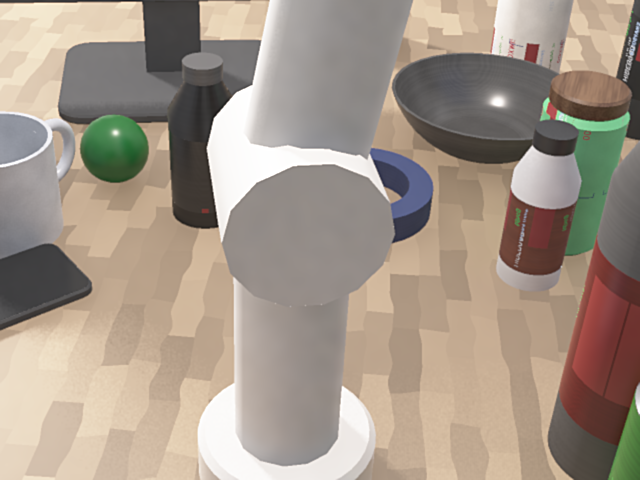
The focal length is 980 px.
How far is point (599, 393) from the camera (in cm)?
53.7
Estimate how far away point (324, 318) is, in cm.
47.9
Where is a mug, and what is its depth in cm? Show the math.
Pixel: (31, 180)
Edge pixels: (37, 245), (38, 118)
Size in the image = sqrt((38 - 37)^2 + (245 - 118)^2) = 127 px
Real size ≈ 9.7 cm
Depth = focal length * real size / size in the image = 980 * 9.7 / 127 = 74.9 cm
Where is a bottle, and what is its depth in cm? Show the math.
Pixel: (194, 137)
Edge pixels: (186, 225), (205, 53)
Size in the image = sqrt((205 - 186)^2 + (225 - 53)^2) = 173 px
Real size ≈ 13.7 cm
Depth = focal length * real size / size in the image = 980 * 13.7 / 173 = 77.6 cm
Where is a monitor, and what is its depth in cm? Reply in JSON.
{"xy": [148, 74], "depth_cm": 97.8}
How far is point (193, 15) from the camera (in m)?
0.955
